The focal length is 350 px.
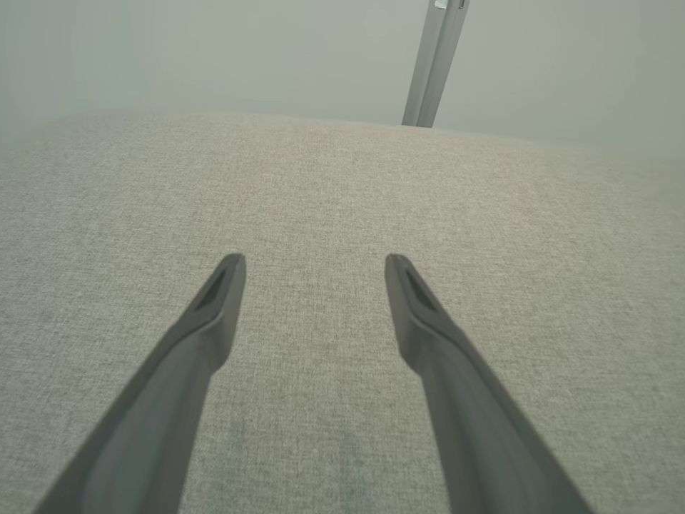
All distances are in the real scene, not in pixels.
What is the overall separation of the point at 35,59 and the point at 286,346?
84.0cm

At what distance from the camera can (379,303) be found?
0.206 m

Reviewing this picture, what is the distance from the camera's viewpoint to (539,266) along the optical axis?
9.59 inches

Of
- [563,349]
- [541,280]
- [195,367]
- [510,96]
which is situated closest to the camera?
[195,367]

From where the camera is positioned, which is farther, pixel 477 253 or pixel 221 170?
pixel 221 170

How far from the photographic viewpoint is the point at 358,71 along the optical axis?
66.6 cm

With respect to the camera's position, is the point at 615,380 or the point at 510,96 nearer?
the point at 615,380

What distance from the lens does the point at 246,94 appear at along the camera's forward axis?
2.215 feet

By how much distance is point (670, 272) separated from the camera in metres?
0.258

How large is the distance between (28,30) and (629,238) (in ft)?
3.137

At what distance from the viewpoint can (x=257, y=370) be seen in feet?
0.554

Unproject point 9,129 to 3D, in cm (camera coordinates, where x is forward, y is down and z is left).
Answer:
(69.0, -29.2, 76.1)

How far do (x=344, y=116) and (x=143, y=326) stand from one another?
0.649 meters

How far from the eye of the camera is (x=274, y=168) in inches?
11.77

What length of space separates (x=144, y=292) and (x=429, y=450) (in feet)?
0.547

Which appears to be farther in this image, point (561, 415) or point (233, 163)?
point (233, 163)

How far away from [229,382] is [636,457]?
0.625 ft

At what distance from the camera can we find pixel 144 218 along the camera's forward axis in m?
0.231

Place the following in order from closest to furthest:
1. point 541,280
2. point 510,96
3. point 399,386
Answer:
point 399,386, point 541,280, point 510,96

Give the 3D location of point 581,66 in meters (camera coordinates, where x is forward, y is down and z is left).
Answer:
(0.687, -0.369, -0.463)

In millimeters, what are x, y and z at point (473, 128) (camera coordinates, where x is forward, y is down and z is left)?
(771, -281, -284)

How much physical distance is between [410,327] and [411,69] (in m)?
0.711

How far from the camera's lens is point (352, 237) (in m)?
0.243
